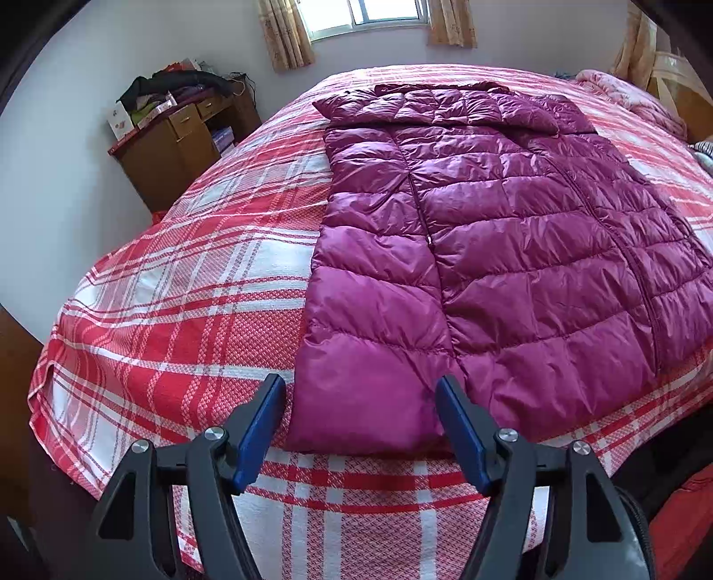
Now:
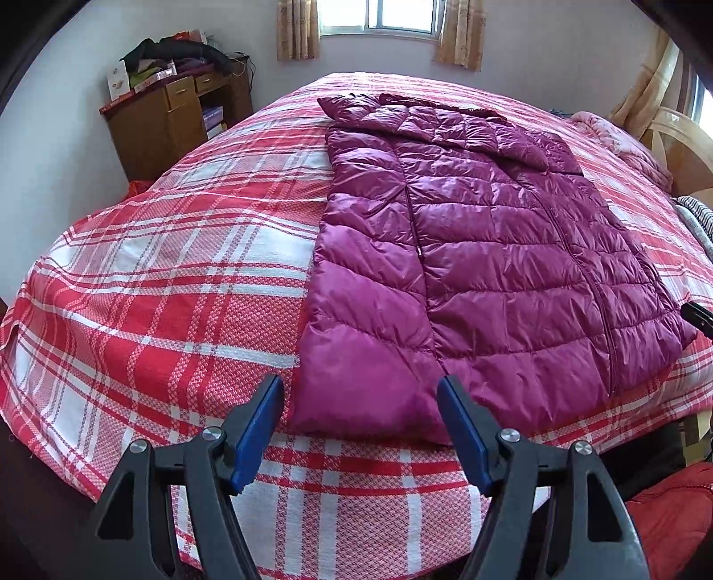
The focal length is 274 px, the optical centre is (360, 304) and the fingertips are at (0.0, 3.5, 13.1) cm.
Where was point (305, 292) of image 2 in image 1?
[305, 302]
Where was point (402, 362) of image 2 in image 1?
[410, 367]
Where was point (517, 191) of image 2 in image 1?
[529, 159]
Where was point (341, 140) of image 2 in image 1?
[337, 139]
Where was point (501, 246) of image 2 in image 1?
[518, 220]
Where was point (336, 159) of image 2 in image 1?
[333, 159]
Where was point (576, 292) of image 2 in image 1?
[607, 260]
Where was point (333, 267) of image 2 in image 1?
[331, 272]
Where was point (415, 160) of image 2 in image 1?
[417, 145]
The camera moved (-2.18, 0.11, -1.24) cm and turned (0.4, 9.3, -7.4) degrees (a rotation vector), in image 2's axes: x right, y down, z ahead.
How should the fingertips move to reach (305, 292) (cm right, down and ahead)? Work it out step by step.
Same point in image 1: (305, 302)
Lens distortion: small
Without the rotation = (305, 302) rotated by (-0.4, -9.3, 7.4) degrees = (258, 293)
Shift in x = 258 - 305 = -47 px
Pixels from centre = 258 - 360 = -102 px
Depth = (focal length · move right - pixels from centre · move ahead) / shift = (274 · (-2.18) - (-102) · (-1.24)) / (-47) = (-597.32 - 126.48) / (-47) = -723.8 / (-47) = 15.4 cm
Right of the camera = (x - centre x) · depth / focal length = (305 - 360) · 15.4 / 274 = -3.1 cm
Down from the camera = (y - centre y) · depth / focal length = (292 - 304) · 15.4 / 274 = -0.7 cm
From the fingertips = (right, down, depth) - fingertips = (-3.1, -0.7, 15.4) - (0.0, 3.5, 13.1) = (-3.1, -4.2, 2.3) cm
Between the fingers? no
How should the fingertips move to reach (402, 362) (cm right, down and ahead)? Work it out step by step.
Same point in image 1: (410, 367)
Lens distortion: small
Without the rotation = (410, 367) rotated by (-0.4, -9.3, 7.4) degrees = (357, 371)
Shift in x = 357 - 402 = -45 px
Pixels from centre = 357 - 360 = -3 px
Depth = (focal length · move right - pixels from centre · move ahead) / shift = (274 · (-2.18) - (-3) · (-1.24)) / (-45) = (-597.32 - 3.72) / (-45) = -601.04 / (-45) = 13.4 cm
Right of the camera = (x - centre x) · depth / focal length = (402 - 360) · 13.4 / 274 = 2.1 cm
Down from the camera = (y - centre y) · depth / focal length = (362 - 304) · 13.4 / 274 = 2.8 cm
From the fingertips = (right, down, depth) - fingertips = (2.1, 2.8, 13.4) - (0.0, 3.5, 13.1) = (2.1, -0.7, 0.3) cm
Between the fingers? maybe
